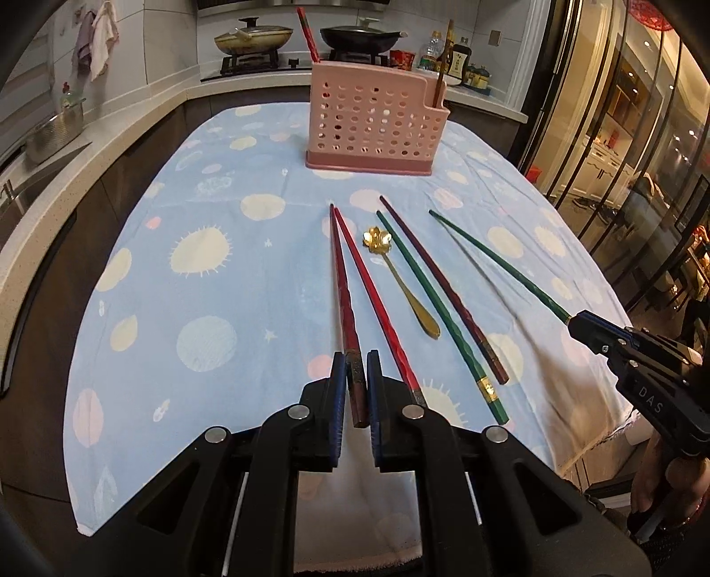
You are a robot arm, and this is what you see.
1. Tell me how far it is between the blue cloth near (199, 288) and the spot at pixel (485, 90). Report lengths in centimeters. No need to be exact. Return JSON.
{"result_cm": 143}
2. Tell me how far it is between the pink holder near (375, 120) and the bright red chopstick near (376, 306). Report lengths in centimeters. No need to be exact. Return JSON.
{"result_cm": 24}
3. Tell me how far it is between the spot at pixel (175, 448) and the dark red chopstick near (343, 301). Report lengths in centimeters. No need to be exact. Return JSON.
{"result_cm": 16}
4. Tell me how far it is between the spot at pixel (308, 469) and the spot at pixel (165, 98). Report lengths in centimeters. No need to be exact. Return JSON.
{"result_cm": 91}
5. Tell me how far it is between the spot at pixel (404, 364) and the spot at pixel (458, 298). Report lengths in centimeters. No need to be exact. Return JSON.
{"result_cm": 8}
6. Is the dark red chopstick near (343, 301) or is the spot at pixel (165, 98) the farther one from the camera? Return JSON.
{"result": "spot at pixel (165, 98)"}
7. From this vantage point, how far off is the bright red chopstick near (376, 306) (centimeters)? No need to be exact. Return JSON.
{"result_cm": 21}
